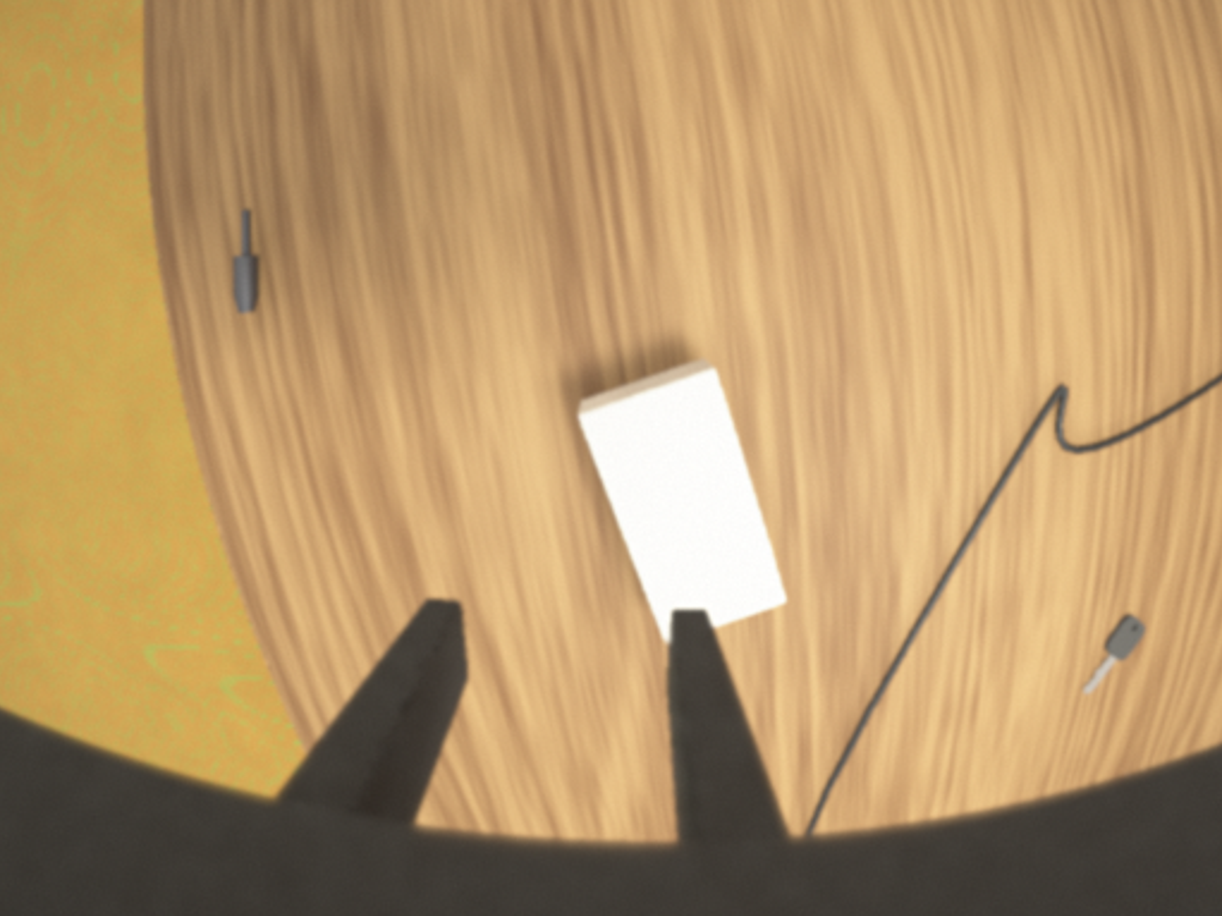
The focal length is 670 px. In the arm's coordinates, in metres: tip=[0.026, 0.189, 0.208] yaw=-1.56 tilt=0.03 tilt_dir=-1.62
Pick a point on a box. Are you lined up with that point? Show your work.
Box: pixel (682, 493)
Where the gripper would land: (589, 436)
Gap right in the image ≈ 0.032 m
Gap up in the image ≈ -0.013 m
Image right, in the arm's axes = (cos(yaw), sin(yaw)) = (cos(-1.56), sin(-1.56)) = (0.011, -1.000)
Image up, in the arm's axes = (-sin(yaw), cos(yaw)) = (1.000, 0.011)
Move = gap right × image right + gap up × image up = 0.032 × (0.011, -1.000) + (-0.013) × (1.000, 0.011) = (-0.013, -0.032) m
New position = tip + move = (0.026, 0.189) + (-0.013, -0.032) = (0.013, 0.157) m
Distance to move = √((-0.013)² + (-0.032)²) = 0.035 m
Lined up (within 0.02 m)? 0.035 ≥ 0.02, so no
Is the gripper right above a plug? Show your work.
Plug: pixel (245, 271)
Where the gripper would land: (589, 436)
Gap right in the image ≈ -0.132 m
Gap up in the image ≈ 0.063 m
Image right, in the arm's axes = (cos(yaw), sin(yaw)) = (cos(-1.56), sin(-1.56)) = (0.011, -1.000)
Image up, in the arm's axes = (-sin(yaw), cos(yaw)) = (1.000, 0.011)
Move = gap right × image right + gap up × image up = -0.132 × (0.011, -1.000) + 0.063 × (1.000, 0.011) = (0.062, 0.133) m
New position = tip + move = (0.026, 0.189) + (0.062, 0.133) = (0.088, 0.322) m
Distance to move = √(0.062² + 0.133²) = 0.147 m
Lined up (within 0.02 m)? 0.147 ≥ 0.02, so no
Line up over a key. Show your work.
Key: pixel (1117, 646)
Where the gripper would land: (589, 436)
Gap right in the image ≈ 0.280 m
Gap up in the image ≈ -0.113 m
Image right, in the arm's axes = (cos(yaw), sin(yaw)) = (cos(-1.56), sin(-1.56)) = (0.011, -1.000)
Image up, in the arm's axes = (-sin(yaw), cos(yaw)) = (1.000, 0.011)
Move = gap right × image right + gap up × image up = 0.280 × (0.011, -1.000) + (-0.113) × (1.000, 0.011) = (-0.110, -0.281) m
New position = tip + move = (0.026, 0.189) + (-0.110, -0.281) = (-0.084, -0.092) m
Distance to move = √((-0.110)² + (-0.281)²) = 0.302 m
Lined up before the move (within 0.02 m)? 0.302 ≥ 0.02, so no
